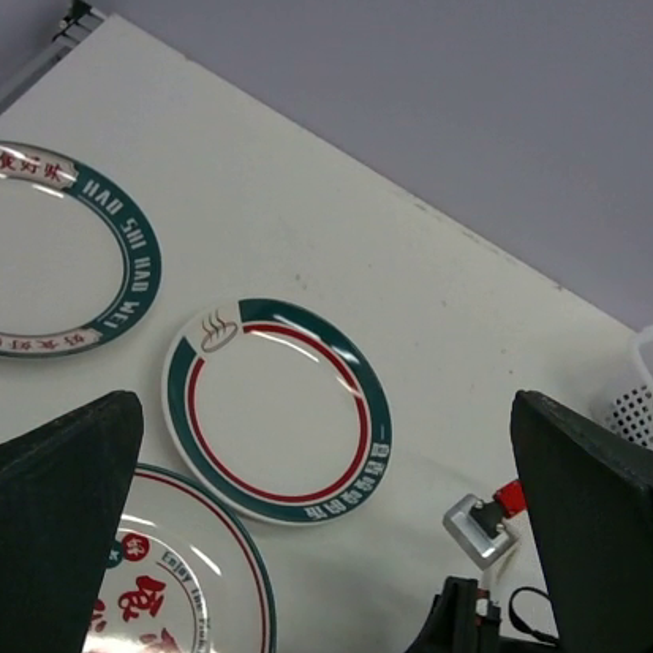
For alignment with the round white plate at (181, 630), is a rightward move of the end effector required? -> no
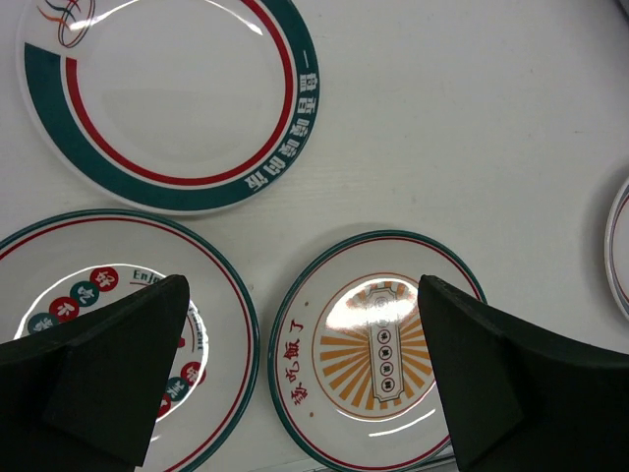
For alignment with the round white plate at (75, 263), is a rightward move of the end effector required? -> no
